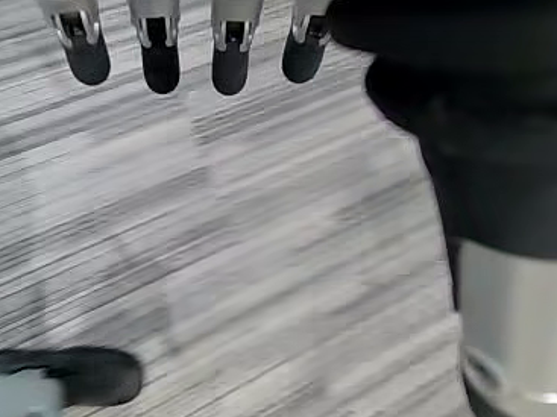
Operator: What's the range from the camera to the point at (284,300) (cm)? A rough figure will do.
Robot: 65
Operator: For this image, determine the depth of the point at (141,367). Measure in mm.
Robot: 593
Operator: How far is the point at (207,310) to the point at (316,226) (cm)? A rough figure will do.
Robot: 18
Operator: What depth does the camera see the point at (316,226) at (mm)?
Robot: 651
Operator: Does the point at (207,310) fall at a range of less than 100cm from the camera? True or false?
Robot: True
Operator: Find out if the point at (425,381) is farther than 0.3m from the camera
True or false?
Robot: True
